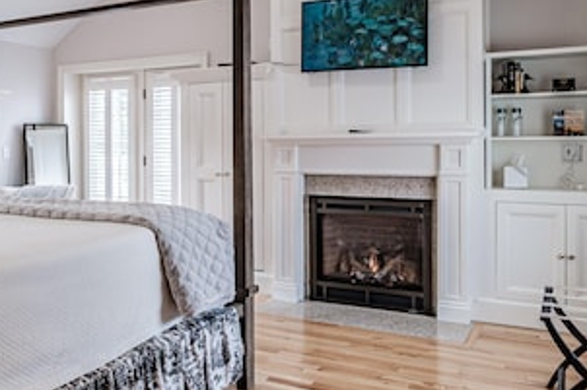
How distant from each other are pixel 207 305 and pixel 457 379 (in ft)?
4.62

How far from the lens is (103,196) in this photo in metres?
6.37

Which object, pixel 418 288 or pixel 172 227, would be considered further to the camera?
pixel 418 288

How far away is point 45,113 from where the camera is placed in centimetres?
635

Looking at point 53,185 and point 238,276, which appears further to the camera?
point 53,185

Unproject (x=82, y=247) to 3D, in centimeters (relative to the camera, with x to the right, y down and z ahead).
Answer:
(-74, 18, 205)

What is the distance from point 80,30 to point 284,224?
3.49 metres

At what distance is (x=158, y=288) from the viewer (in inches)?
93.0

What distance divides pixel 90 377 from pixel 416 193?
8.60 ft

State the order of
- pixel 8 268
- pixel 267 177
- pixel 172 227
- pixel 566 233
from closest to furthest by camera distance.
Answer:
1. pixel 8 268
2. pixel 172 227
3. pixel 566 233
4. pixel 267 177

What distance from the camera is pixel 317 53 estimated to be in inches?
164

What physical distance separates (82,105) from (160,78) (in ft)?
3.92

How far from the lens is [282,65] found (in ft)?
14.4

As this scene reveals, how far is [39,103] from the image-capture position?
626 centimetres

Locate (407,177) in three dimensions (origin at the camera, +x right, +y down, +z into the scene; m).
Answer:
(0.80, -0.13, 4.04)

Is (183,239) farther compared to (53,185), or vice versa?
(53,185)

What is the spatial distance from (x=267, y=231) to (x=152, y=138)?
1.99 metres

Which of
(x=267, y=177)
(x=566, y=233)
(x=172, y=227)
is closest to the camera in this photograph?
(x=172, y=227)

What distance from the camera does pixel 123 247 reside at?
7.21 ft

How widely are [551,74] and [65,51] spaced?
4.99 meters

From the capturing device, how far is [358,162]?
164 inches

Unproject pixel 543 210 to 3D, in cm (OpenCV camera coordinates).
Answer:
(162, 9, 375)

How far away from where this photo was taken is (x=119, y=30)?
19.4ft
